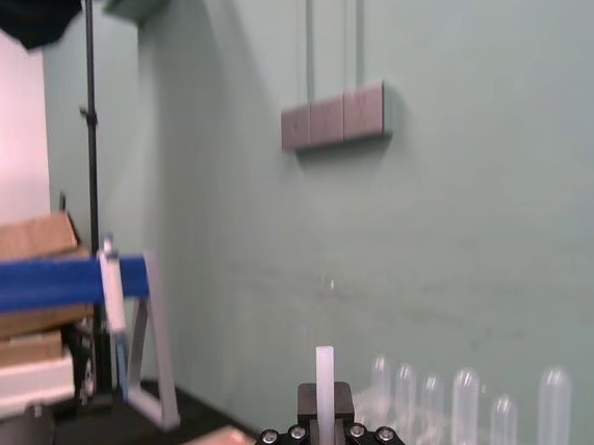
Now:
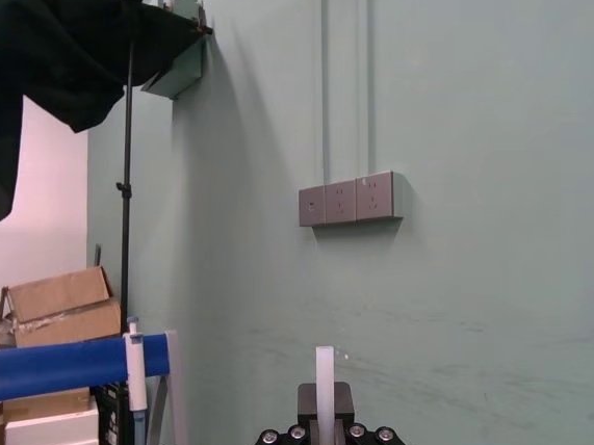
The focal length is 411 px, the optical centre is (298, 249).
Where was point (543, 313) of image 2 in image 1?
[539, 221]
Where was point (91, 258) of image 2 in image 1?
[55, 207]
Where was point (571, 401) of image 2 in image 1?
[563, 307]
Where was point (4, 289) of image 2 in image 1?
out of view
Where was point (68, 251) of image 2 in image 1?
[29, 200]
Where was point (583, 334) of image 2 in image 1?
[579, 238]
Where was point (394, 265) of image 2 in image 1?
[383, 185]
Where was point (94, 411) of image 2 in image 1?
[68, 360]
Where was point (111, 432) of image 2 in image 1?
[87, 381]
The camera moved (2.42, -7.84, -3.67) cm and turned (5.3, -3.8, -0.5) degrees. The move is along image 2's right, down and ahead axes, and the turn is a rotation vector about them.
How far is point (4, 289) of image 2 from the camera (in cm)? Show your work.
Match in image 1: out of view, so can't triangulate
Depth by eye ≈ 164.0 cm
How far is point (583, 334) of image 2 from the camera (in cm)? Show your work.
Match in image 1: (579, 238)
Lens distortion: small
Corrected for the turn = (579, 238) rotated by (-5.3, 3.8, 0.5) degrees = (622, 279)
Parallax in y = 279 − 334 = -55 px
Pixels from centre = 279 − 249 = 30 px
Depth = (focal length × move down − pixels from centre × move ahead) / parallax = (411 × (-7.84) − 30 × (-3.67)) / (-55) = (-3222.24 − (-110.1)) / (-55) = -3112.14 / (-55) = 56.6 cm
